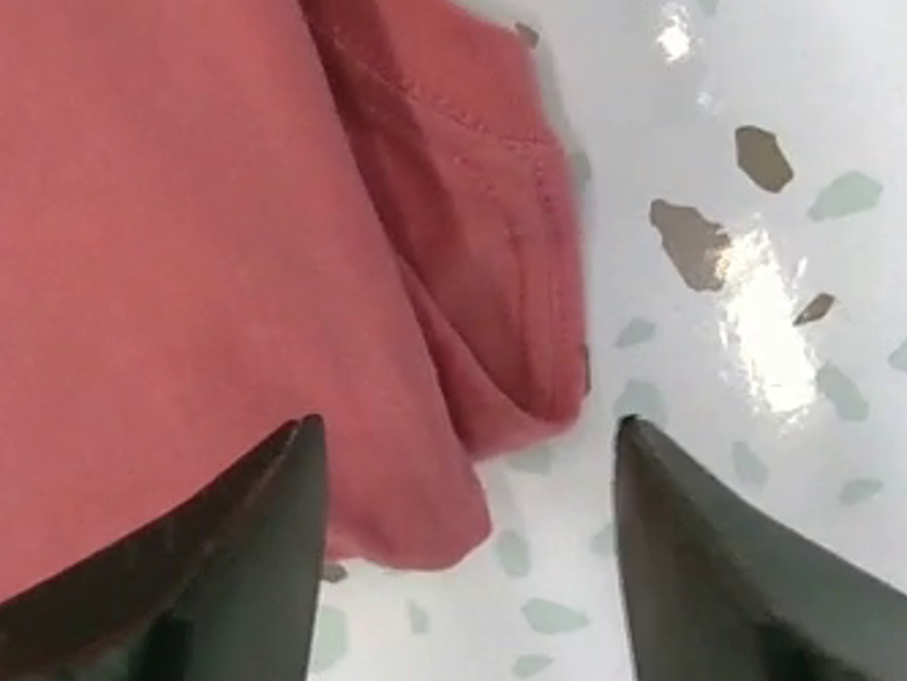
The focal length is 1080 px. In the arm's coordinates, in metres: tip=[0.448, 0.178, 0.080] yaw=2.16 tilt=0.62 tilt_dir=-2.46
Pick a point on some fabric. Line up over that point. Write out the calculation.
Fabric: pixel (34, 162)
Where the gripper would land: (489, 327)
Gap right in the picture ≈ -0.086 m
Gap up in the picture ≈ 0.032 m
Picture right, in the arm's axes = (cos(yaw), sin(yaw)) = (cos(2.16), sin(2.16)) = (-0.556, 0.831)
Picture up, in the arm's axes = (-sin(yaw), cos(yaw)) = (-0.831, -0.556)
Move = gap right × picture right + gap up × picture up = -0.086 × (-0.556, 0.831) + 0.032 × (-0.831, -0.556) = (0.021, -0.089) m
Target = tip + move = (0.448, 0.178) + (0.021, -0.089) = (0.469, 0.089) m
Distance to move = √(0.021² + (-0.089)²) = 0.091 m
Already lined up (within 0.02 m)? 0.091 ≥ 0.02, so no
